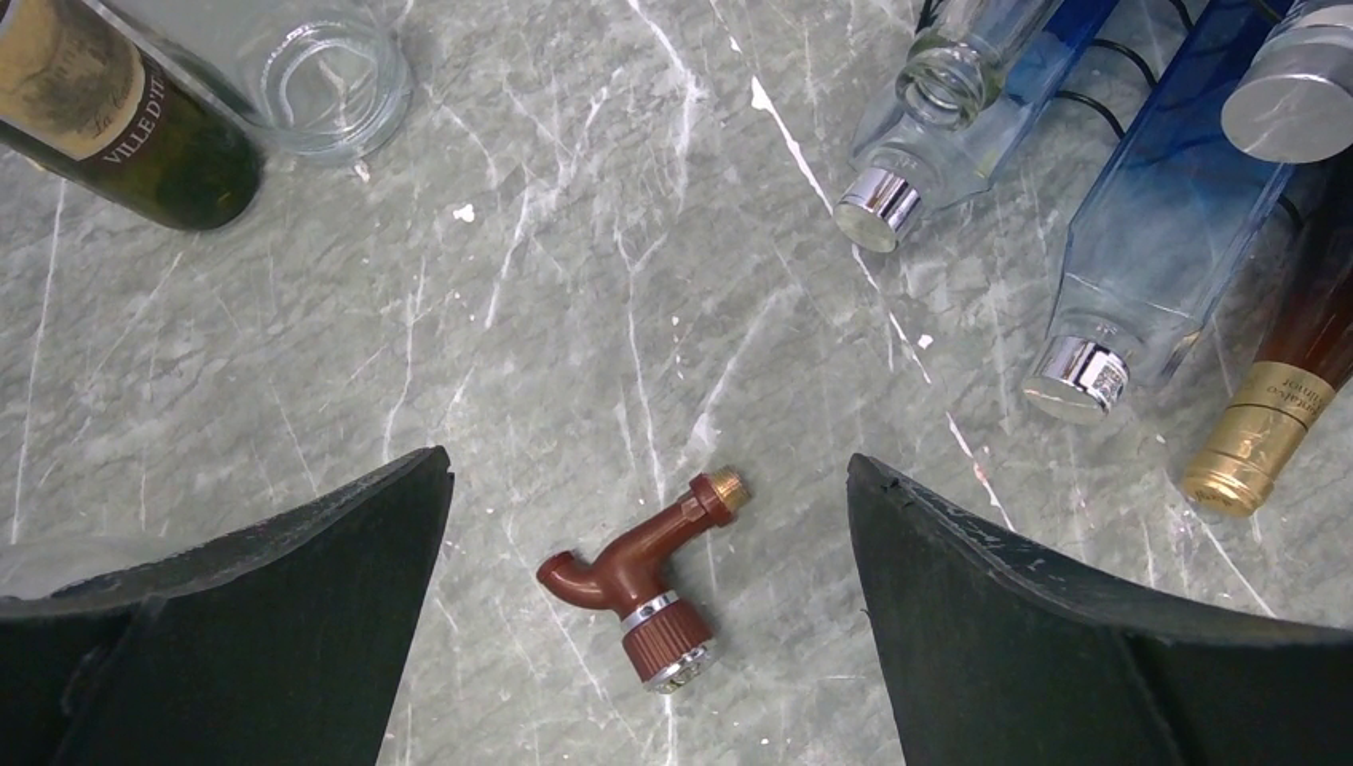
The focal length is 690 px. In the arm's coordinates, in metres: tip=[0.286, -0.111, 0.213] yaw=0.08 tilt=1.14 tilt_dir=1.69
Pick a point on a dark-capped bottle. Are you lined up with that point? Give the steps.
Dark-capped bottle: at (101, 118)
Spot straight below the gripper: (698, 518)
Gap right in the image ≈ -0.266 m
Gap up in the image ≈ 0.173 m
Image right, in the arm's axes = (cos(yaw), sin(yaw)) = (cos(0.08), sin(0.08)) = (0.997, 0.080)
Image up, in the arm's axes = (-sin(yaw), cos(yaw)) = (-0.080, 0.997)
Move = gap right × image right + gap up × image up = -0.266 × (0.997, 0.080) + 0.173 × (-0.080, 0.997) = (-0.279, 0.151) m
Goal = tip + move = (0.286, -0.111) + (-0.279, 0.151) = (0.007, 0.040) m
Distance to move = √((-0.279)² + 0.151²) = 0.317 m
Lined up (within 0.02 m)? 0.317 ≥ 0.02, so no
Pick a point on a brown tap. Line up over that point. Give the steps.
Brown tap: at (623, 586)
Spot straight below the gripper: (698, 518)
Gap right in the image ≈ -0.035 m
Gap up in the image ≈ -0.031 m
Image right, in the arm's axes = (cos(yaw), sin(yaw)) = (cos(0.08), sin(0.08)) = (0.997, 0.080)
Image up, in the arm's axes = (-sin(yaw), cos(yaw)) = (-0.080, 0.997)
Move = gap right × image right + gap up × image up = -0.035 × (0.997, 0.080) + (-0.031) × (-0.080, 0.997) = (-0.032, -0.034) m
Goal = tip + move = (0.286, -0.111) + (-0.032, -0.034) = (0.254, -0.145) m
Distance to move = √((-0.032)² + (-0.034)²) = 0.047 m
Lined up before moving (within 0.02 m)? 0.047 ≥ 0.02, so no
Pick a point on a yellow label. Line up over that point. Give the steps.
Yellow label: at (72, 72)
Spot straight below the gripper: (698, 518)
Gap right in the image ≈ -0.260 m
Gap up in the image ≈ 0.180 m
Image right, in the arm's axes = (cos(yaw), sin(yaw)) = (cos(0.08), sin(0.08)) = (0.997, 0.080)
Image up, in the arm's axes = (-sin(yaw), cos(yaw)) = (-0.080, 0.997)
Move = gap right × image right + gap up × image up = -0.260 × (0.997, 0.080) + 0.180 × (-0.080, 0.997) = (-0.274, 0.159) m
Goal = tip + move = (0.286, -0.111) + (-0.274, 0.159) = (0.012, 0.048) m
Distance to move = √((-0.274)² + 0.159²) = 0.317 m
Lined up before moving (within 0.02 m)? 0.317 ≥ 0.02, so no
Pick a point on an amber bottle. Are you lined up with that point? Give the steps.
Amber bottle: at (1304, 359)
Spot straight below the gripper: (698, 518)
Gap right in the image ≈ 0.254 m
Gap up in the image ≈ 0.062 m
Image right, in the arm's axes = (cos(yaw), sin(yaw)) = (cos(0.08), sin(0.08)) = (0.997, 0.080)
Image up, in the arm's axes = (-sin(yaw), cos(yaw)) = (-0.080, 0.997)
Move = gap right × image right + gap up × image up = 0.254 × (0.997, 0.080) + 0.062 × (-0.080, 0.997) = (0.248, 0.082) m
Goal = tip + move = (0.286, -0.111) + (0.248, 0.082) = (0.534, -0.029) m
Distance to move = √(0.248² + 0.082²) = 0.261 m
Lined up (within 0.02 m)? 0.261 ≥ 0.02, so no
